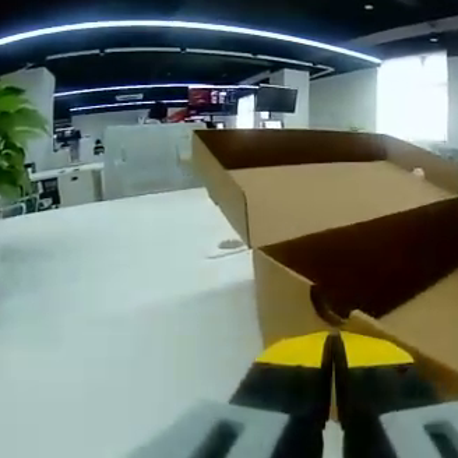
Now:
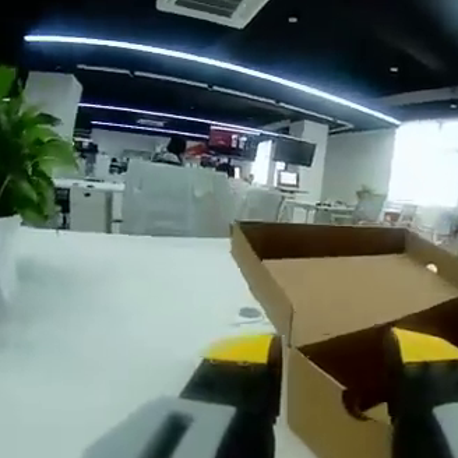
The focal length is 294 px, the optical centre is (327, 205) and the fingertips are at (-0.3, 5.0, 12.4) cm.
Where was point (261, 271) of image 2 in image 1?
[224, 179]
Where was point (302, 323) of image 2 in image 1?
[264, 223]
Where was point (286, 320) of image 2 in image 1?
[244, 216]
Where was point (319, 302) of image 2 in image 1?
[288, 203]
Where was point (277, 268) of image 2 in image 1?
[242, 175]
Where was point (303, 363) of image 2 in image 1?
[266, 262]
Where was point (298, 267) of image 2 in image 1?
[265, 172]
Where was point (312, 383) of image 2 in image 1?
[273, 279]
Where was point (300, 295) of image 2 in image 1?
[264, 196]
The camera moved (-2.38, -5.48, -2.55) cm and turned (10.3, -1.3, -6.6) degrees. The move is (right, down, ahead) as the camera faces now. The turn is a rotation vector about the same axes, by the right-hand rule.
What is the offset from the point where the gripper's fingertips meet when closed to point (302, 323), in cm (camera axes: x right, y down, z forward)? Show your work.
Same point in image 1: (264, 223)
Lens distortion: too large to triangulate
Estimated depth ≈ 23.5 cm
Right of the camera ≈ -2.1 cm
Down from the camera ≈ 10.0 cm
Offset = (right, down, depth) − fingertips = (-2.1, 10.0, 23.5) − (-0.3, 5.0, 12.4) = (-1.8, 5.0, 11.1) cm
Would the fingertips close on that exact spot? no
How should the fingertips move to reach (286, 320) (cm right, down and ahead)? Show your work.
Same point in image 1: (244, 216)
Lens distortion: too large to triangulate
Estimated depth ≈ 20.9 cm
Right of the camera ≈ -3.1 cm
Down from the camera ≈ 8.7 cm
Offset = (right, down, depth) − fingertips = (-3.1, 8.7, 20.9) − (-0.3, 5.0, 12.4) = (-2.8, 3.7, 8.5) cm
Would the fingertips close on that exact spot? no
